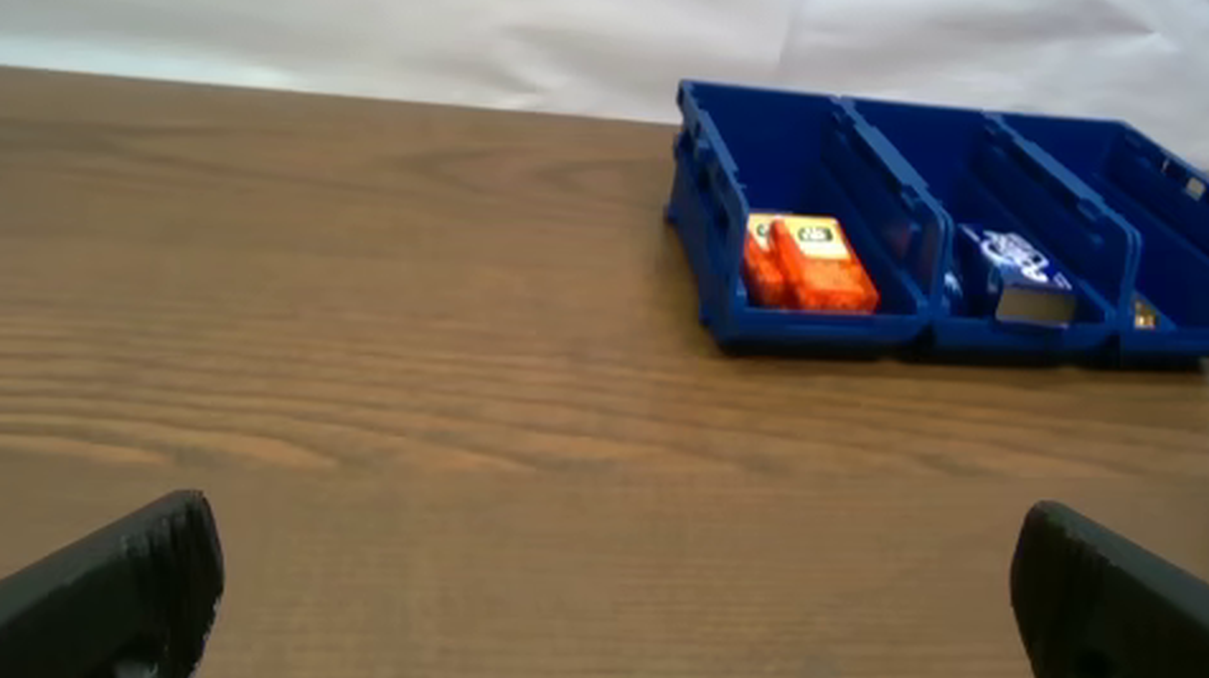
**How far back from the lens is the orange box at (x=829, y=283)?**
0.385 m

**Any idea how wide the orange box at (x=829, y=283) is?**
0.040 m

